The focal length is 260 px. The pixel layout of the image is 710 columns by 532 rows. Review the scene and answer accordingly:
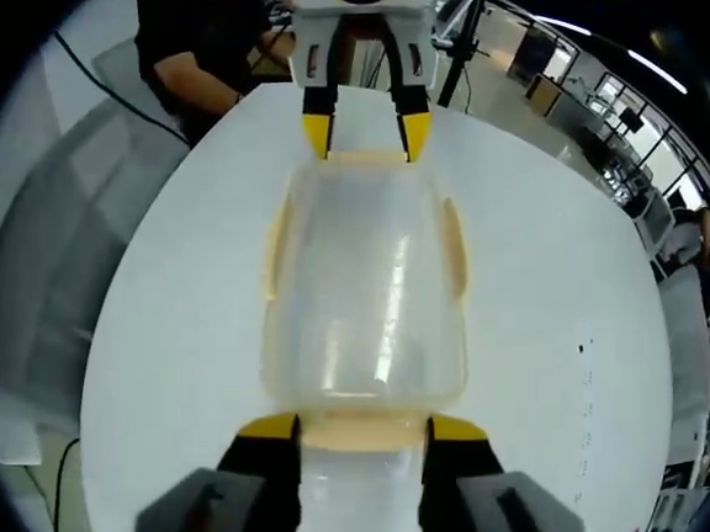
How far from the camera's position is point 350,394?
0.173m

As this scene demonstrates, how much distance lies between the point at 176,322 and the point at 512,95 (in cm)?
511.9

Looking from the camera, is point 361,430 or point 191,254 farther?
point 191,254

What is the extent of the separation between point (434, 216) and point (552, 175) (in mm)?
402

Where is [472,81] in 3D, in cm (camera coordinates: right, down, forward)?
(175.6, -288.3, 291.9)

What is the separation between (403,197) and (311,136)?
15.1 centimetres

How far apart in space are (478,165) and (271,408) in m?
0.433

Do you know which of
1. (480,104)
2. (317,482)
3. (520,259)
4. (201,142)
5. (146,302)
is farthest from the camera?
(480,104)

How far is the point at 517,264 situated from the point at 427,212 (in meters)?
0.131

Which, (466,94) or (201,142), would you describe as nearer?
(201,142)

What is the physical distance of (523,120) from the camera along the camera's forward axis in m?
2.607

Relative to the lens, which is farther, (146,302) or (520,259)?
(520,259)

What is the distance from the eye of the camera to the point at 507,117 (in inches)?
97.47

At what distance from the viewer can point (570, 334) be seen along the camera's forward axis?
9.37 inches

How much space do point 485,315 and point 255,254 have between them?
237 mm

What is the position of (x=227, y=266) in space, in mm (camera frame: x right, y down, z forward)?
(-123, -1, 229)

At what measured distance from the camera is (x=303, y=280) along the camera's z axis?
0.754 feet

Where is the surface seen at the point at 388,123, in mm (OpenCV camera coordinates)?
(56, -244, 390)

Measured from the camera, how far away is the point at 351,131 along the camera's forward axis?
0.364 metres

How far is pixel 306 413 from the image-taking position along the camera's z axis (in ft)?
0.341

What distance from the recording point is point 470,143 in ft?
1.324

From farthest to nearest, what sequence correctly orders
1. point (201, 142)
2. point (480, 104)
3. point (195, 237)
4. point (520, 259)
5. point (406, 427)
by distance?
point (480, 104)
point (201, 142)
point (520, 259)
point (195, 237)
point (406, 427)

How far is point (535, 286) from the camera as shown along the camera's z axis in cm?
26.4
